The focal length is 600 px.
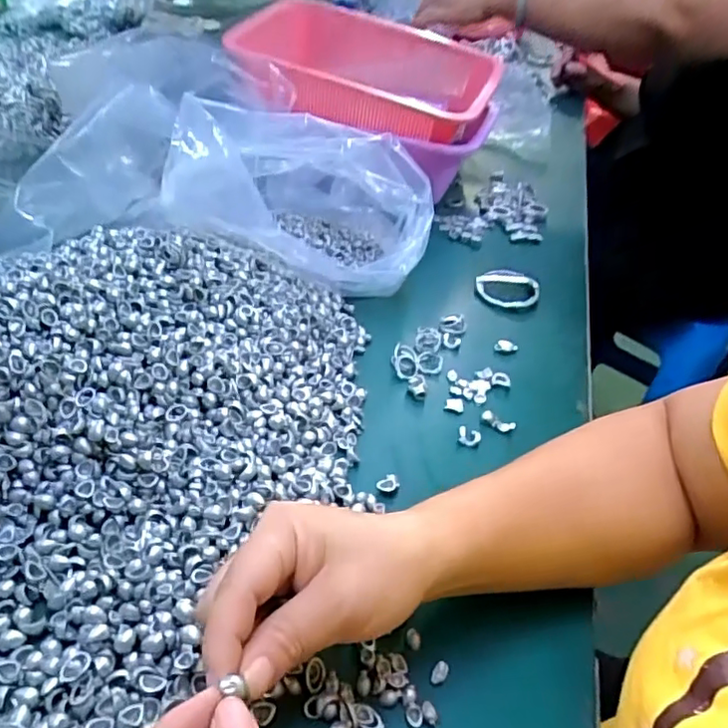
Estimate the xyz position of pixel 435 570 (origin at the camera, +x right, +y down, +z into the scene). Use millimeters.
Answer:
(32, 93, 265)

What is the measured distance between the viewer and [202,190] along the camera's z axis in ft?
1.67

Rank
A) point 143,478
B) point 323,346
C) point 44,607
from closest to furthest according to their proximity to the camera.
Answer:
1. point 44,607
2. point 143,478
3. point 323,346

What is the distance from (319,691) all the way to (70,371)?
24.3cm

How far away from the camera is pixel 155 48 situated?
25.20 inches

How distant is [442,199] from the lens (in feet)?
2.44

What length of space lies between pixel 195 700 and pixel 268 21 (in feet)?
2.30

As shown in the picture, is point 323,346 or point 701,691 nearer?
point 701,691

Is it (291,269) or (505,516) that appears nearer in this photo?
(505,516)

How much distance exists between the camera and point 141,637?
0.904ft

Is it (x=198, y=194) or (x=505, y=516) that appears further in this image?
(x=198, y=194)

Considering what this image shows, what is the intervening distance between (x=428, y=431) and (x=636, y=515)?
15.5 cm

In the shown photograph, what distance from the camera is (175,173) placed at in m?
0.50

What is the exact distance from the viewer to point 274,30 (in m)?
0.70

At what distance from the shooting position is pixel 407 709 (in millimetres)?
274

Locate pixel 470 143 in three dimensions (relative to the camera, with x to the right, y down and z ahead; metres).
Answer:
(0.111, -0.233, 0.689)

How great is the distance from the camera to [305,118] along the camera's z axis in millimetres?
525

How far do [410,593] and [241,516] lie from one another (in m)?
0.13

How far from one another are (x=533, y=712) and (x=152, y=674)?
0.18 metres

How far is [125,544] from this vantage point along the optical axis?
31.3 cm

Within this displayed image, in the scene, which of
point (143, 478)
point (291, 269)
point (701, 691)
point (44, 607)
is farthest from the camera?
point (291, 269)

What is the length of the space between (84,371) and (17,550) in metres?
0.12

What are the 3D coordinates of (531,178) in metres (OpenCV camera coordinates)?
(0.208, -0.230, 0.815)
